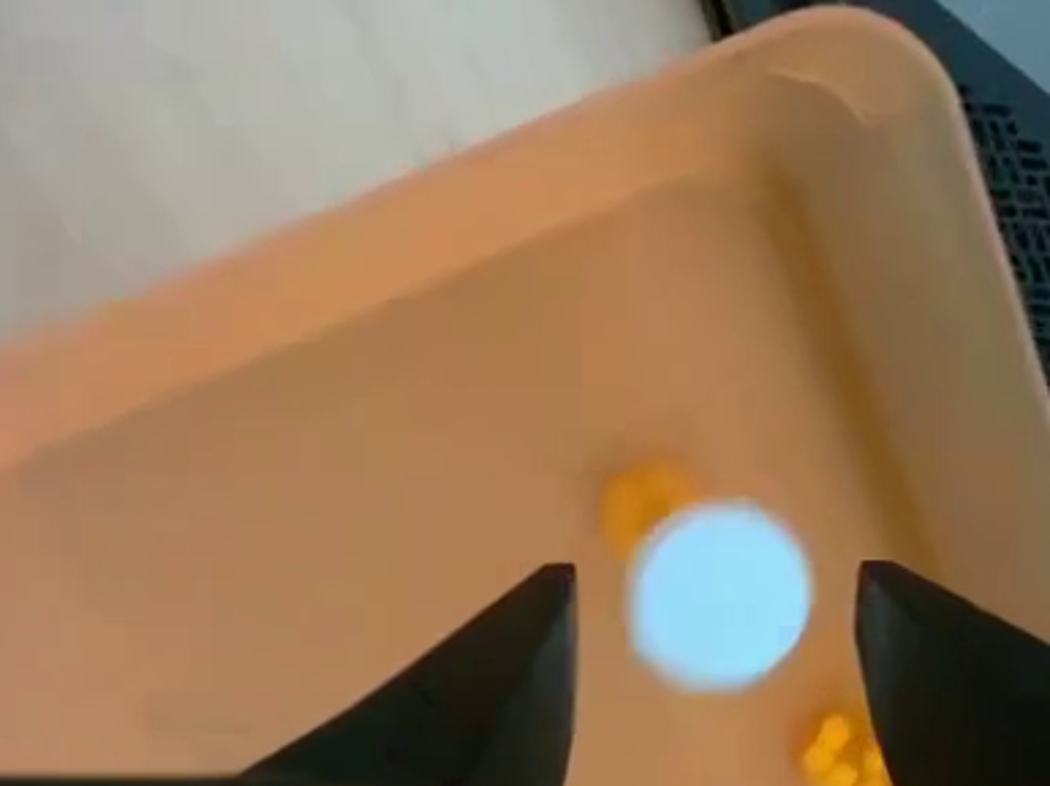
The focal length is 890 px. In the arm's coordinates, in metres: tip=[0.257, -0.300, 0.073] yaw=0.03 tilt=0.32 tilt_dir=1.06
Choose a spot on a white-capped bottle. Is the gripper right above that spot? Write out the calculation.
White-capped bottle: pixel (719, 599)
Going straight down, the gripper lands at: (681, 563)
Gap right in the image ≈ 0.006 m
Gap up in the image ≈ -0.006 m
Image right, in the arm's axes = (cos(yaw), sin(yaw)) = (cos(0.03), sin(0.03)) = (1.000, 0.030)
Image up, in the arm's axes = (-sin(yaw), cos(yaw)) = (-0.030, 1.000)
Move = gap right × image right + gap up × image up = 0.006 × (1.000, 0.030) + (-0.006) × (-0.030, 1.000) = (0.006, -0.006) m
Goal = tip + move = (0.257, -0.300) + (0.006, -0.006) = (0.263, -0.306) m
Length of the move = √(0.006² + (-0.006)²) = 0.008 m
Lined up (within 0.02 m)? 0.008 < 0.02, so yes
